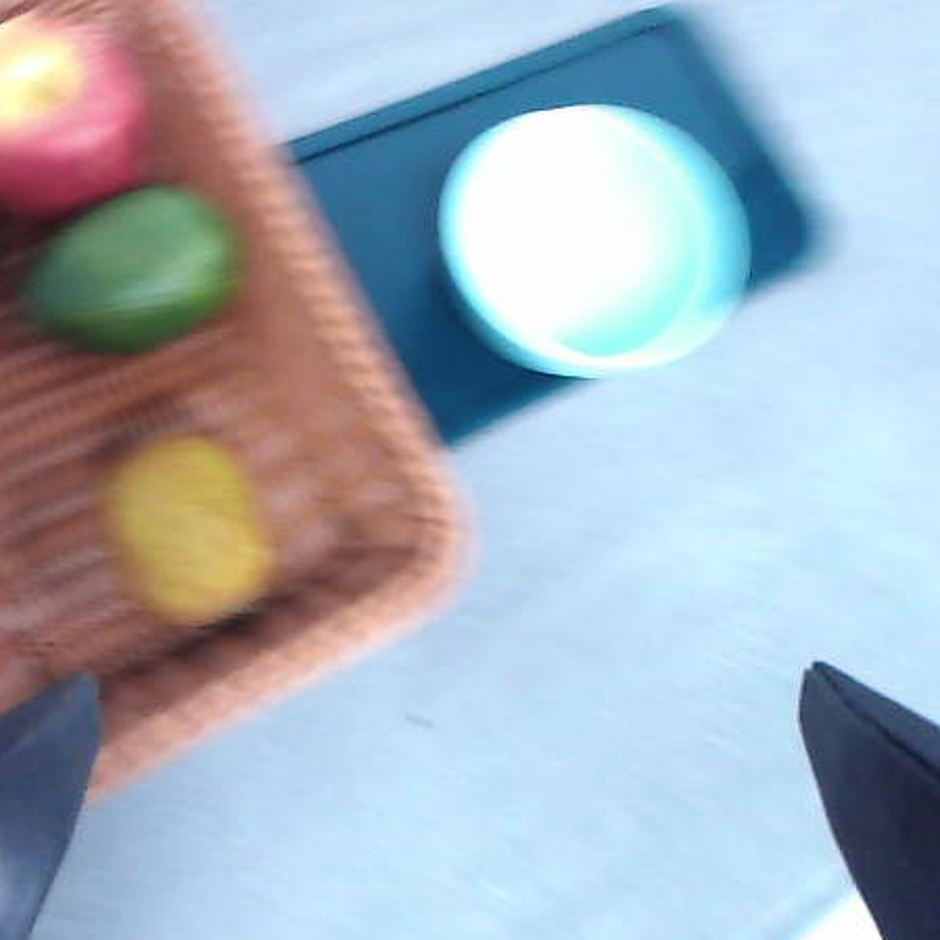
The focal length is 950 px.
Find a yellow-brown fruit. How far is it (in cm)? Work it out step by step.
Pixel: (191, 525)
Edge pixels: (154, 444), (222, 619)
Size in the image = √((222 - 154)² + (619 - 444)²) = 188 px
Real size ≈ 6.9 cm
Depth = focal length · real size / size in the image = 950 · 6.9 / 188 = 34.9 cm
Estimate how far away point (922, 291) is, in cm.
50.5
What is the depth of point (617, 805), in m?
0.400
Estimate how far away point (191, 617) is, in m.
0.346
